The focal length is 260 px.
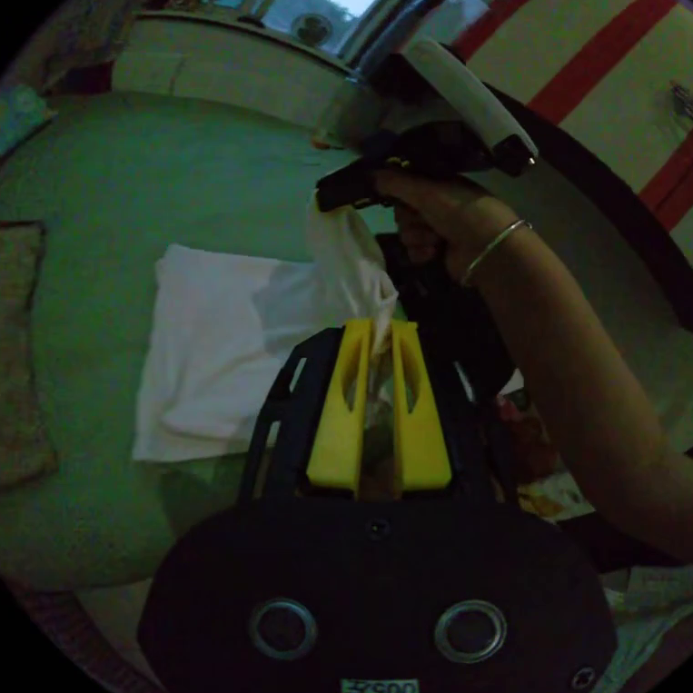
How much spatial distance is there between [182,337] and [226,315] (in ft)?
0.271

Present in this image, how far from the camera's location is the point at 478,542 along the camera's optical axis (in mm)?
41

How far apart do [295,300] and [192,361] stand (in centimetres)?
22.0

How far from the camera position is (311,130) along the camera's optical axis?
4.657 feet

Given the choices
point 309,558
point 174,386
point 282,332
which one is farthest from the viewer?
point 282,332

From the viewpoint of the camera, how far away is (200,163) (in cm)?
59.9

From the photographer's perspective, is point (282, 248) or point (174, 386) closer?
point (174, 386)

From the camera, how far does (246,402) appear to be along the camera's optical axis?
0.340 metres

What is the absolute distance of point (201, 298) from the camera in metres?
0.388

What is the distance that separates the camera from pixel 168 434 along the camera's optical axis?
27.4 centimetres

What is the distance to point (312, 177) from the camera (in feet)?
2.883

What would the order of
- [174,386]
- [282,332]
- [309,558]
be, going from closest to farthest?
[309,558], [174,386], [282,332]

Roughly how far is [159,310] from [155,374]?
0.344ft

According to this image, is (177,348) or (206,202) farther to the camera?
(206,202)

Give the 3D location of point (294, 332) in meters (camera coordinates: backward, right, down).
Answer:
(-0.439, -0.090, -0.023)

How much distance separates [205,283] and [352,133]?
212.1 centimetres

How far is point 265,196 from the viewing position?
646 millimetres

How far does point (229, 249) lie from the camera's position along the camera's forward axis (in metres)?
0.473

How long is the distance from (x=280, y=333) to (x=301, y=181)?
27.09 inches

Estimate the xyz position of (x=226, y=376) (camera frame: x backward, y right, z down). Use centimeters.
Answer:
(-34.9, -17.4, 4.3)

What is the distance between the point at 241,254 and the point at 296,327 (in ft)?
0.654

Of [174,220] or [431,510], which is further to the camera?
[174,220]

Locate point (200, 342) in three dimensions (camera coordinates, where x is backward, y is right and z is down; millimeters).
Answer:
(-356, -222, -4)
